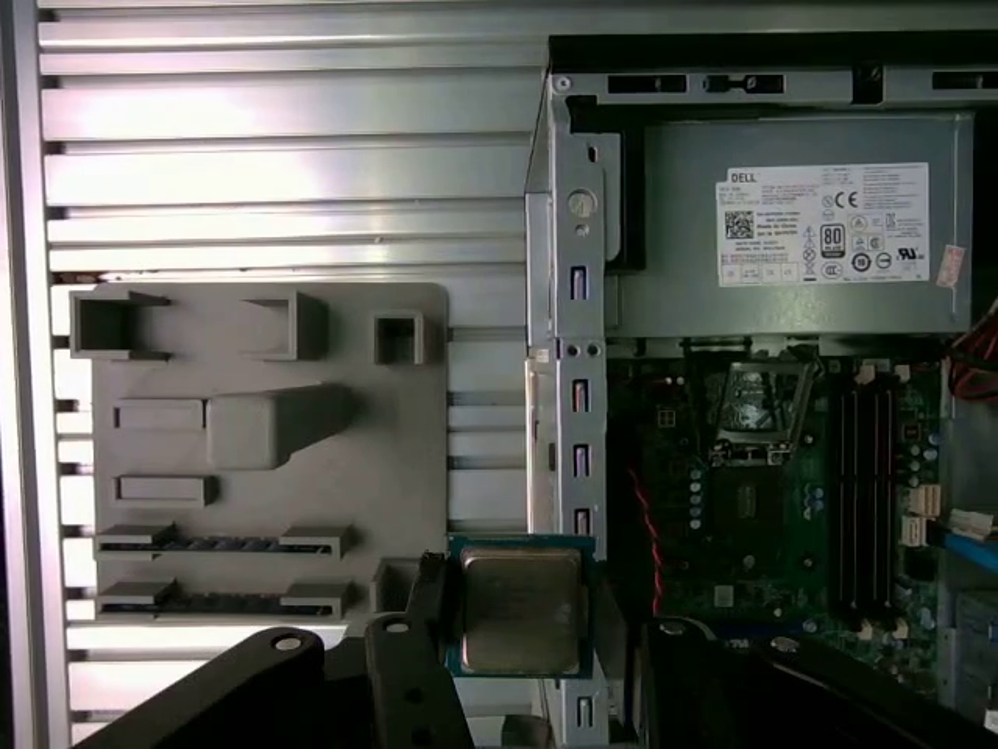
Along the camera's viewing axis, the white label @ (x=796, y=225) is 22 cm out.
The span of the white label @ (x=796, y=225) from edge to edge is 4 cm.
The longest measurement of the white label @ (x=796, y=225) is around 8 cm.
